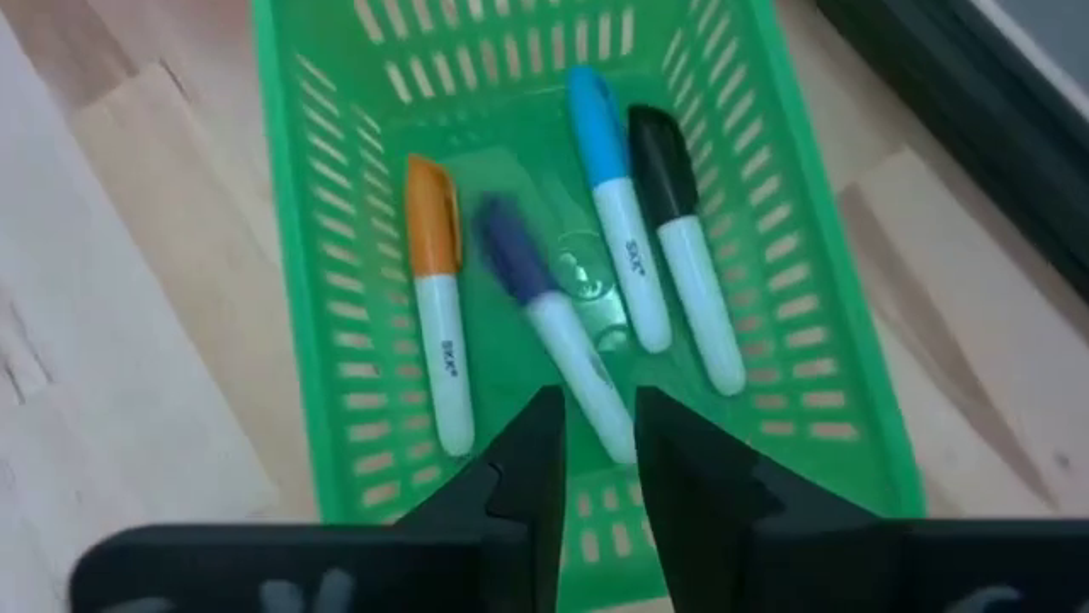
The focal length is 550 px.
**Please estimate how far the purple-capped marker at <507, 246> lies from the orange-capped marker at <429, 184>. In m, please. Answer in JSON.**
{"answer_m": 0.029}

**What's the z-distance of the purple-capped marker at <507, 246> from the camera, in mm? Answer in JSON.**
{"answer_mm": 165}

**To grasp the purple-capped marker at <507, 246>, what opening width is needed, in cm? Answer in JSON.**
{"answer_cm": 1.2}

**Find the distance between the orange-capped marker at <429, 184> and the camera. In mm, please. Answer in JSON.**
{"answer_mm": 164}

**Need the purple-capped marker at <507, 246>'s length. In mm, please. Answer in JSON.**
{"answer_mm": 90}

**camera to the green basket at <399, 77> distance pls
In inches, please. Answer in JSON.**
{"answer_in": 6.3}

